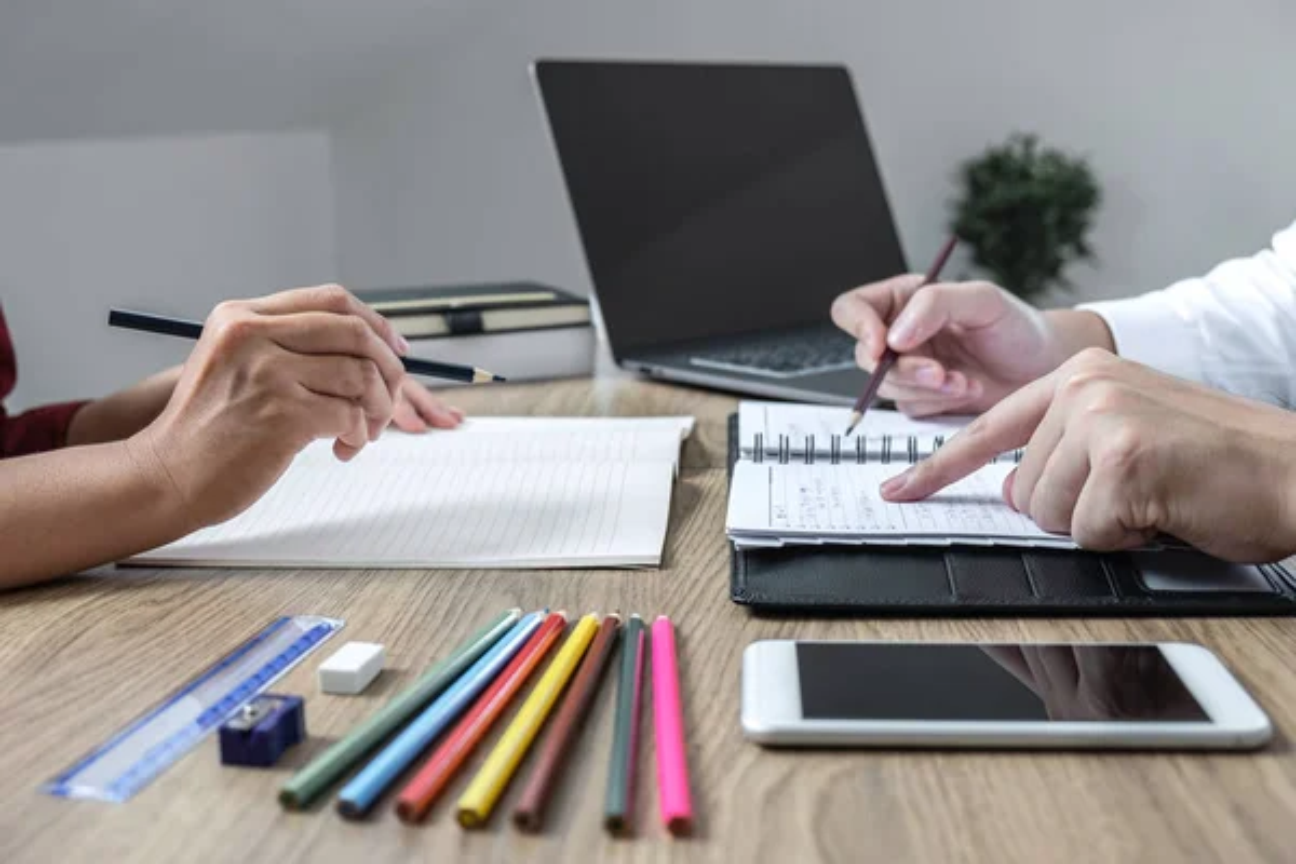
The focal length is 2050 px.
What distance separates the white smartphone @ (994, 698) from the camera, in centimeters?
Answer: Around 61.6 cm
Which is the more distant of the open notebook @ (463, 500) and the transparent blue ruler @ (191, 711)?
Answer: The open notebook
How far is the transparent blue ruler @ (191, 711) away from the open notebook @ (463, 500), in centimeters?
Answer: Around 22.2 cm
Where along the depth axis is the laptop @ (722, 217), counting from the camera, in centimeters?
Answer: Around 122.0 cm
